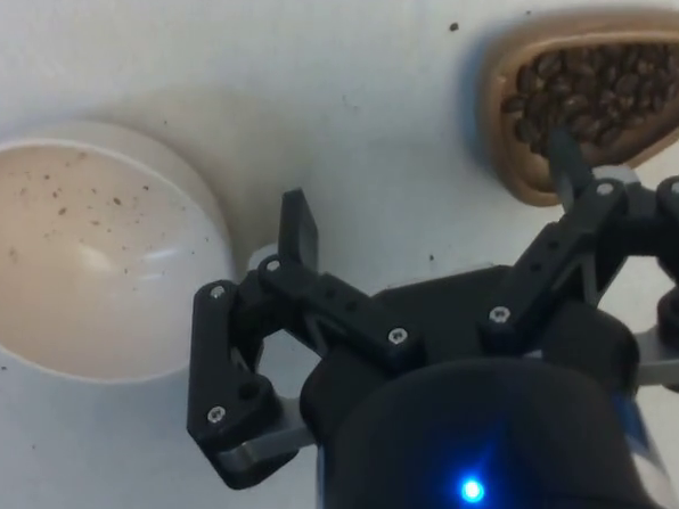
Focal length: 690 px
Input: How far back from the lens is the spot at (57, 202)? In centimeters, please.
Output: Roughly 31.7 centimetres
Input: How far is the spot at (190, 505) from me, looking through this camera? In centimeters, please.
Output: Roughly 45.9 centimetres
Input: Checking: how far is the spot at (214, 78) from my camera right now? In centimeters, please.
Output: Roughly 28.6 centimetres
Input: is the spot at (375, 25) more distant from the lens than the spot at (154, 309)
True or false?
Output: False
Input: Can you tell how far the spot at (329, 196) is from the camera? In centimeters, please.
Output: Roughly 31.8 centimetres
